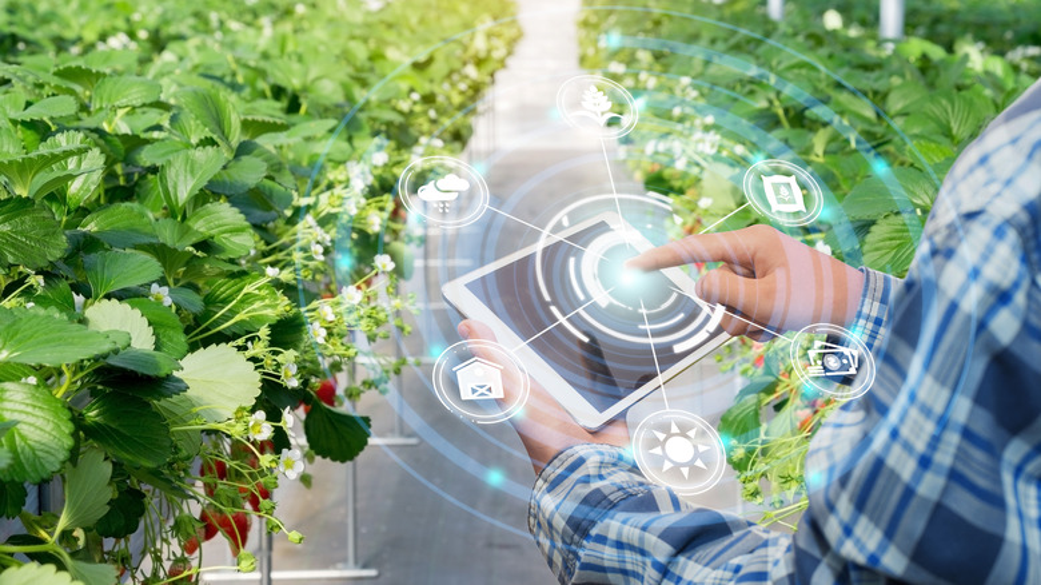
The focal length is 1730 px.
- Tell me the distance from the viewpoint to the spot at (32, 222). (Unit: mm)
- 1535 mm
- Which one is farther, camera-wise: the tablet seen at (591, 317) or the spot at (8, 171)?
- the spot at (8, 171)
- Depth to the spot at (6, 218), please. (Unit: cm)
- 152.6 cm
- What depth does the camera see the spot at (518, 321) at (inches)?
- 54.4 in
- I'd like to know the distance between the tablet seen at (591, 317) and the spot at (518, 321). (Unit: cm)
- 6.0 cm
